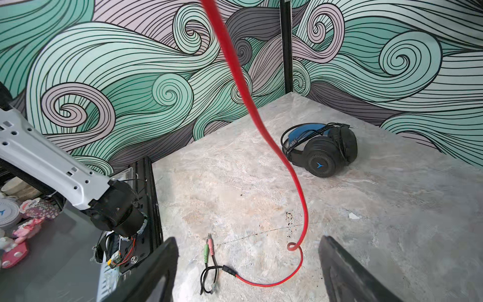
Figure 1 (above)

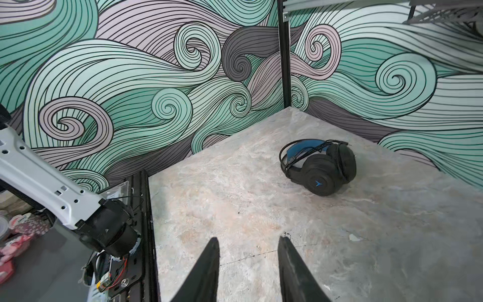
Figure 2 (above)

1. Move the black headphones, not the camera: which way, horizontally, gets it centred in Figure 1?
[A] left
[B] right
[A]
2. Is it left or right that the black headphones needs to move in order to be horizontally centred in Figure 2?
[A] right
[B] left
[B]
